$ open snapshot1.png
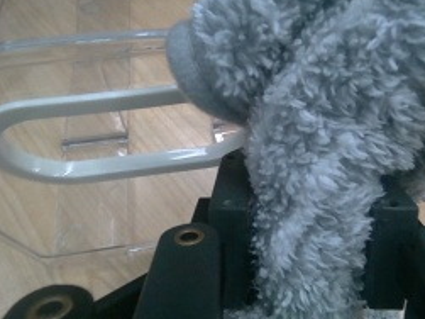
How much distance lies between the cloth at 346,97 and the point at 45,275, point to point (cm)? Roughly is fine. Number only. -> 20
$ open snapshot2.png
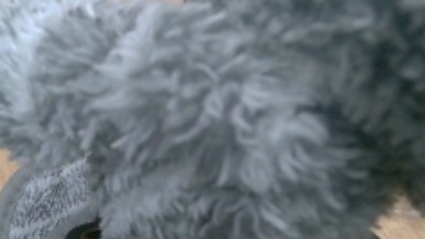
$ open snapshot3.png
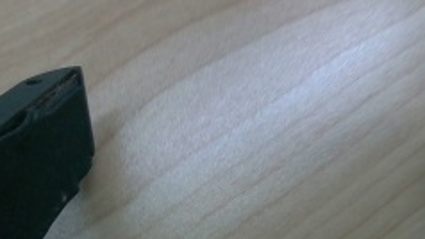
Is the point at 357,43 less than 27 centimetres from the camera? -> yes
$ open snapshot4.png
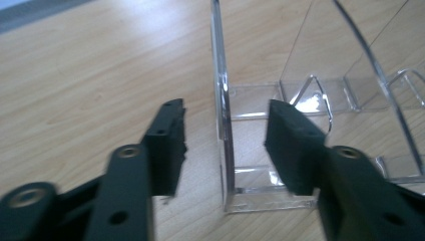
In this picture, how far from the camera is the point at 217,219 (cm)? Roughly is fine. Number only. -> 20
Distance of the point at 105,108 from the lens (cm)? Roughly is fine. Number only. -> 26
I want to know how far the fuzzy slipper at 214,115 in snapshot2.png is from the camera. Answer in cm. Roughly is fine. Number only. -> 6
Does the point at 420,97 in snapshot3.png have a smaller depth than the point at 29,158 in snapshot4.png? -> yes
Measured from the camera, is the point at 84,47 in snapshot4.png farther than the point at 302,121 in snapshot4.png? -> yes
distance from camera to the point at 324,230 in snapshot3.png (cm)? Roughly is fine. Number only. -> 10
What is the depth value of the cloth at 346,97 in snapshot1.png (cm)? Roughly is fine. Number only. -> 7
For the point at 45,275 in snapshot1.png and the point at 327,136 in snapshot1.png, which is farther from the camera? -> point at 45,275 in snapshot1.png
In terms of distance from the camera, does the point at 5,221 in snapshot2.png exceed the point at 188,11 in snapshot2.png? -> yes
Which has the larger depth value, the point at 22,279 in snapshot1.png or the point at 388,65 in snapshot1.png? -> point at 22,279 in snapshot1.png
